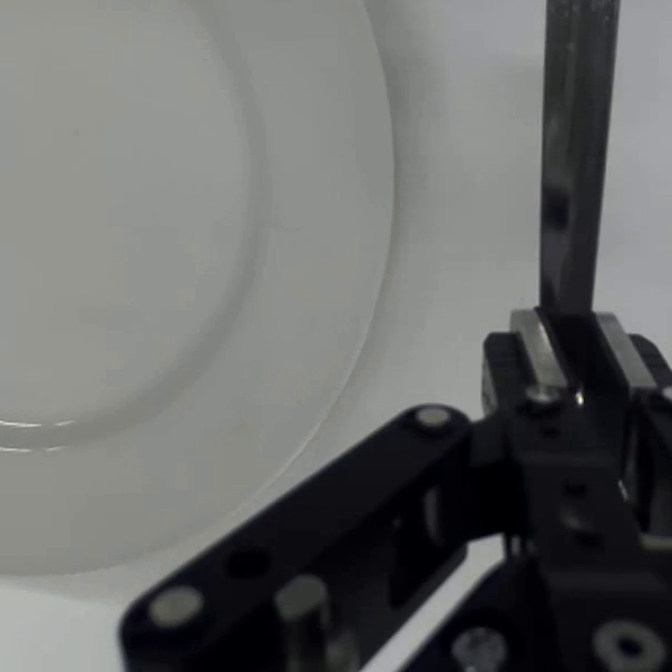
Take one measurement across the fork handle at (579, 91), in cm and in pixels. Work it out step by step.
Actual size ≈ 1.4 cm
Opposite edges: (543, 90), (612, 93)
Size in the image = √((612 − 543)² + (93 − 90)²) = 69 px
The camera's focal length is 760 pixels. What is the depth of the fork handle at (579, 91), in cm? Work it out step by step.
Depth = focal length × actual size ÷ size in the image = 760 × 1.4 ÷ 69 = 15.4 cm
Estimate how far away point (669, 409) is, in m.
0.122
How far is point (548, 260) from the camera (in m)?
0.171
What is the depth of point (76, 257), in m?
0.240
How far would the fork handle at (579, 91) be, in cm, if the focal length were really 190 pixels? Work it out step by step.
Depth = focal length × actual size ÷ size in the image = 190 × 1.4 ÷ 69 = 3.9 cm
